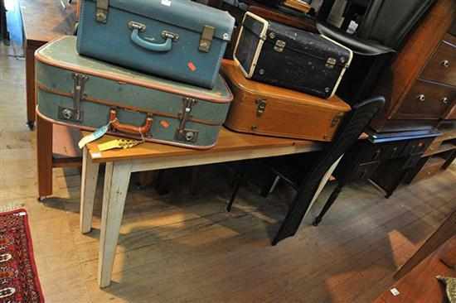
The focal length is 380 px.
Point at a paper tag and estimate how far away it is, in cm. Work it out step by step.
Position in the image: (94, 136)
Edges: (78, 145), (109, 126)
Size in the image = sqrt((109 - 78)^2 + (145 - 126)^2) = 36 px
True size ≈ 11.7 cm
Depth = focal length * true size / size in the image = 380 * 11.7 / 36 = 123.5 cm
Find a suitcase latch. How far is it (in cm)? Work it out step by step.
Position in the image: (76, 99)
Edges: (70, 120), (82, 74)
Size in the image = sqrt((82 - 70)^2 + (120 - 74)^2) = 48 px
True size ≈ 14.9 cm
Depth = focal length * true size / size in the image = 380 * 14.9 / 48 = 118.0 cm
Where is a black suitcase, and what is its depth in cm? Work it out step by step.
Position in the image: (290, 57)
Edges: (237, 40), (343, 73)
Size in the image = sqrt((343 - 237)^2 + (73 - 40)^2) = 111 px
True size ≈ 45.5 cm
Depth = focal length * true size / size in the image = 380 * 45.5 / 111 = 155.8 cm
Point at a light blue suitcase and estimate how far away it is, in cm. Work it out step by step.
Position in the image: (126, 98)
Edges: (36, 77), (222, 123)
Size in the image = sqrt((222 - 36)^2 + (123 - 77)^2) = 192 px
True size ≈ 62.3 cm
Depth = focal length * true size / size in the image = 380 * 62.3 / 192 = 123.3 cm
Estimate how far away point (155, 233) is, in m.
1.91
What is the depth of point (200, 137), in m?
1.34
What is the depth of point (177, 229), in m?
1.98
